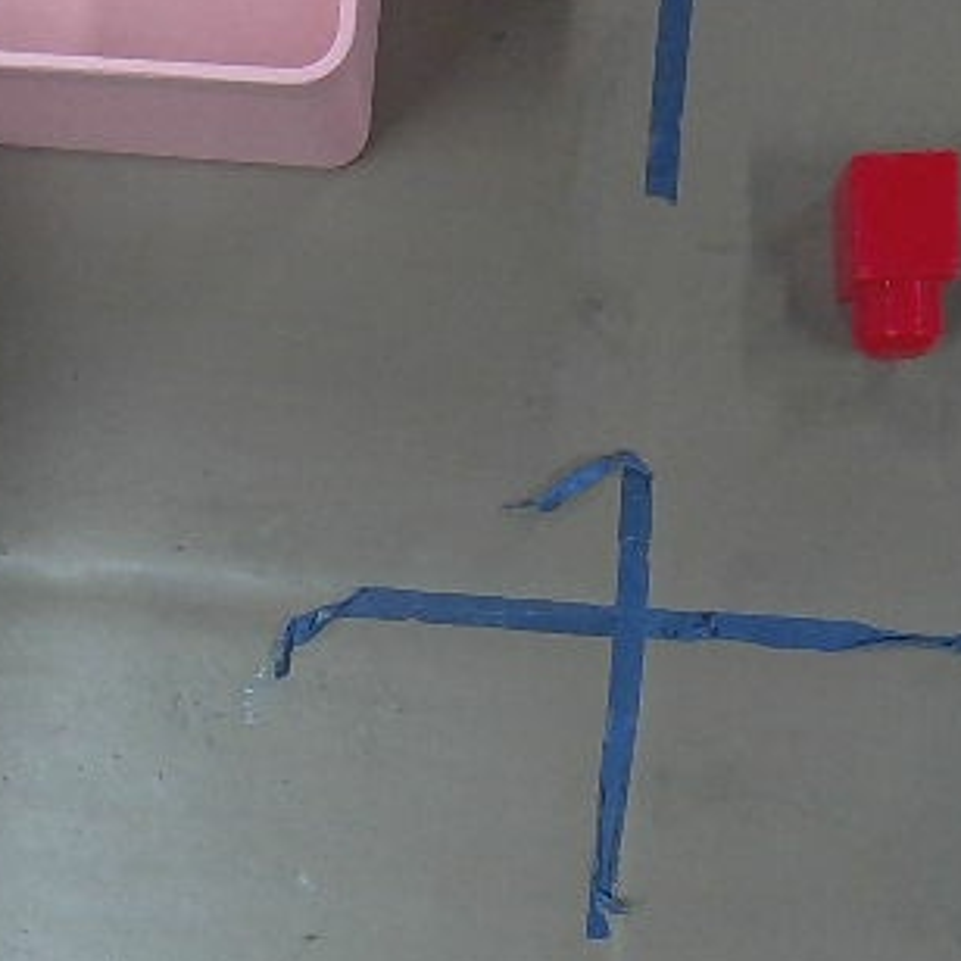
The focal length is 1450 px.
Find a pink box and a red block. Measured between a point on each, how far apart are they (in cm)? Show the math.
Pink box: at (179, 20), depth: about 46.5 cm
Red block: at (900, 241), depth: about 42.6 cm
Difference in the image plane: about 23.4 cm
Depth difference = 46.5 - 42.6 = 3.9 cm
Straight-line distance = sqrt(difference in the image plane^2 + depth difference^2) = sqrt(23.4^2 + 3.9^2) = 23.7 cm
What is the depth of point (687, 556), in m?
0.46
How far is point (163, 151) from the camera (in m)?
0.45
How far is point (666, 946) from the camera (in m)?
0.47
